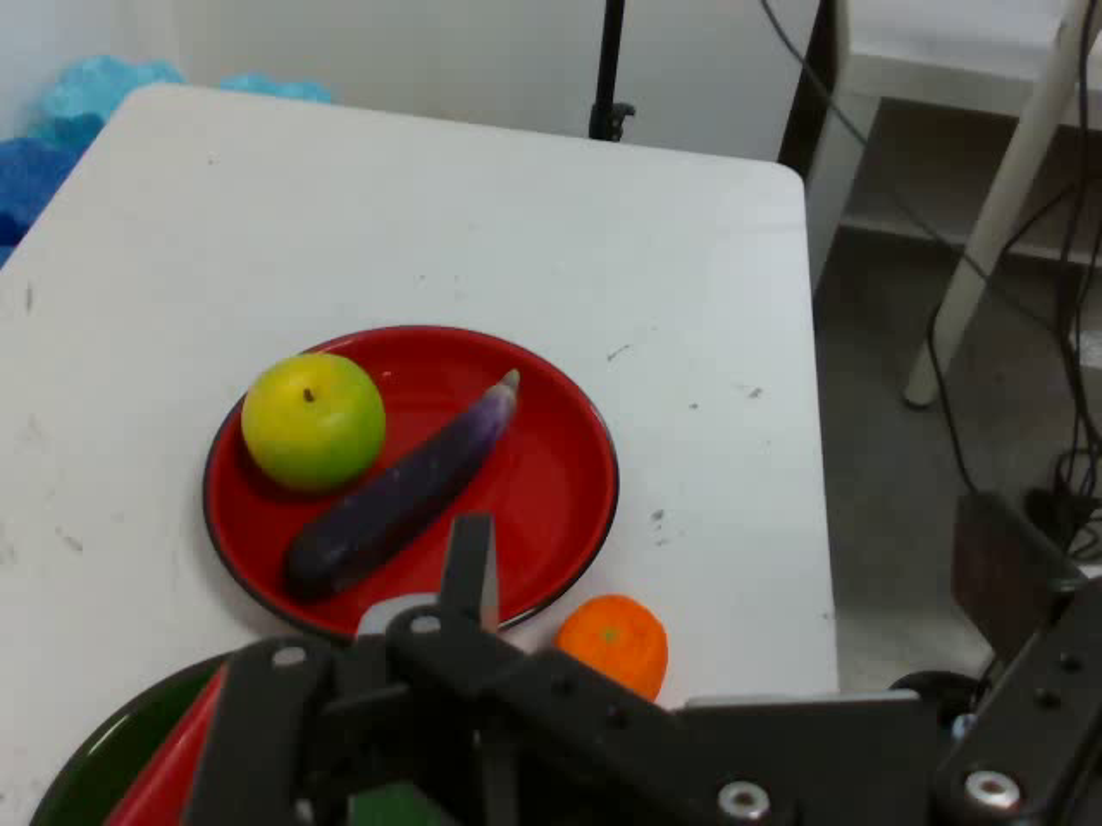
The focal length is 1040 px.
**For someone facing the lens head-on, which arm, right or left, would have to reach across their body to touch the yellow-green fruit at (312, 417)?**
left

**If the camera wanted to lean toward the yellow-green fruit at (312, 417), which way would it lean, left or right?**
left

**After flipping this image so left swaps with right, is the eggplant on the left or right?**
right

